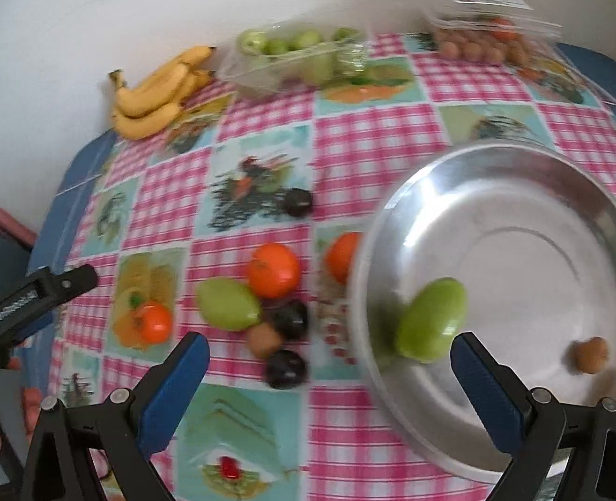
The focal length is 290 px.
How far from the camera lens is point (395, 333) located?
0.173 meters

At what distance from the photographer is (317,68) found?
278 millimetres

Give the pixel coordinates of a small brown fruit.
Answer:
(590, 355)

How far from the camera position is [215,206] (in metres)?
0.280

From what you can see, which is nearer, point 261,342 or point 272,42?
point 261,342

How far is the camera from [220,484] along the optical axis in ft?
0.541

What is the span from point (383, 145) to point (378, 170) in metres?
0.030

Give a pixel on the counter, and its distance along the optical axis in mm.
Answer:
(376, 141), 249 mm

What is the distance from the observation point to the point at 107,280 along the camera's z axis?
0.972ft

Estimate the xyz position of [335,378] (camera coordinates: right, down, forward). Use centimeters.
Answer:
(1.8, 8.7, 18.1)

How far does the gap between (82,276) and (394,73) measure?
1.239ft

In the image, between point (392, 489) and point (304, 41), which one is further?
point (304, 41)

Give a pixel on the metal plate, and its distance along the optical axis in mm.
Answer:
(518, 305), 158 mm

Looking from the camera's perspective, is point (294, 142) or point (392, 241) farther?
point (294, 142)

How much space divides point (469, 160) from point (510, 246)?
0.072 m

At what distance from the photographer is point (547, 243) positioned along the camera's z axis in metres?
0.164

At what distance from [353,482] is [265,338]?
11.9 centimetres

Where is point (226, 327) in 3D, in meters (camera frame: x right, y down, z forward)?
(-0.058, 0.055, 0.194)

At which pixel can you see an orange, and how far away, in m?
(274, 270), 0.192 m

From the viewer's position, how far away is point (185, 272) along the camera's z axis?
25.9 cm

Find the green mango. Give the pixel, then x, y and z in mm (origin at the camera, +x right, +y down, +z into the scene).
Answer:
(433, 317), at (69, 38, 147)

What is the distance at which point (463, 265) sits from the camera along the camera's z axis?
18.2 centimetres
